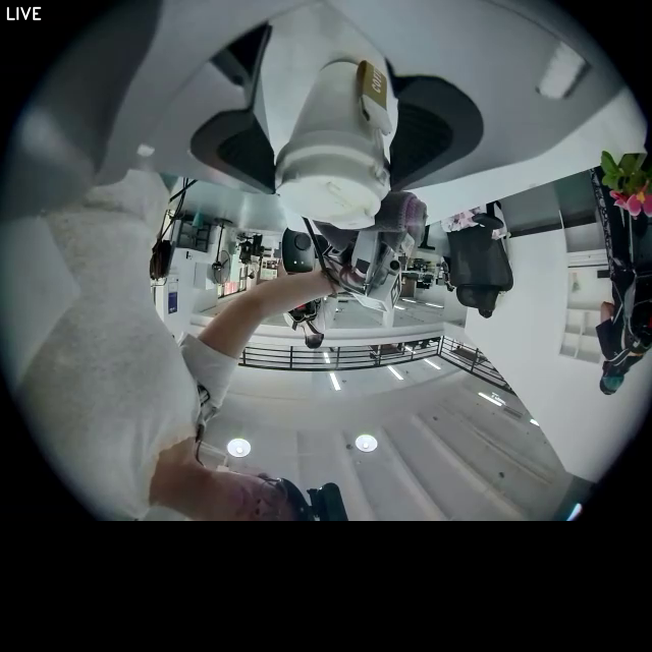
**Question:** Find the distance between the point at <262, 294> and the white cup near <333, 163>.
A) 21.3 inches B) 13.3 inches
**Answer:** B

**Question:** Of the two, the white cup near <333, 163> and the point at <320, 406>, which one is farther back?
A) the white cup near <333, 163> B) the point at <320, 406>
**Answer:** B

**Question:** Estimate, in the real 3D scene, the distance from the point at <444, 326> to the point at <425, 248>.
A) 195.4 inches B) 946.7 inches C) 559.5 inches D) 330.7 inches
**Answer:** A

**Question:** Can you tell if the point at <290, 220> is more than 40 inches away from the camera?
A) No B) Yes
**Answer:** A

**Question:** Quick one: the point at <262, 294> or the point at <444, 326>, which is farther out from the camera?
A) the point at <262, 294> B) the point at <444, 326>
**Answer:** B

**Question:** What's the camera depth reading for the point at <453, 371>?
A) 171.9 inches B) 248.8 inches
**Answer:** A

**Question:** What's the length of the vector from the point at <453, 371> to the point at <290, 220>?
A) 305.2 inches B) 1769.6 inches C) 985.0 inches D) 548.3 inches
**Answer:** A

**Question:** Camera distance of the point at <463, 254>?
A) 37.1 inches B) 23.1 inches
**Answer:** A

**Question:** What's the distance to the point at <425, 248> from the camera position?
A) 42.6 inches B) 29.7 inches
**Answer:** A

